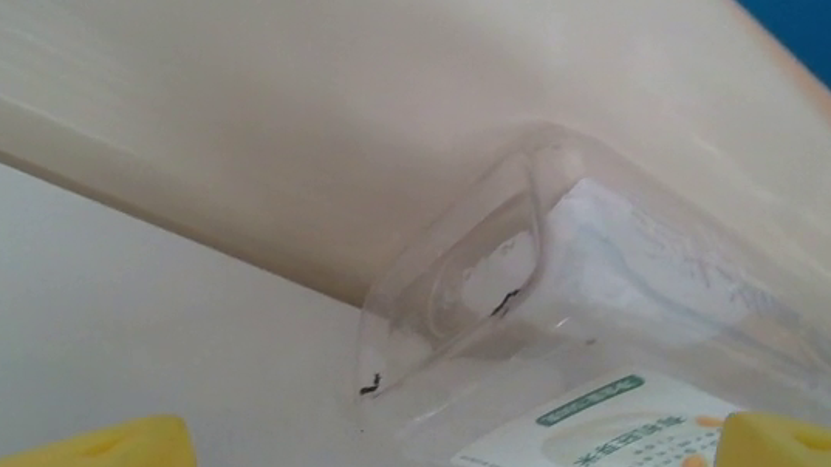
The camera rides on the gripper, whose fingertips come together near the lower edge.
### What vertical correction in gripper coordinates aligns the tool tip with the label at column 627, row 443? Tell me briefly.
Move the gripper 4.3 centimeters down.

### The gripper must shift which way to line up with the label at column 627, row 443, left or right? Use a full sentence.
From the hand's current position, the label at column 627, row 443 is to the right.

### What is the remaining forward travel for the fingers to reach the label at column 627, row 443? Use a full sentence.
Projected onto the approach axis, the distance from the fingertips to the label at column 627, row 443 comes to 4.3 centimeters.

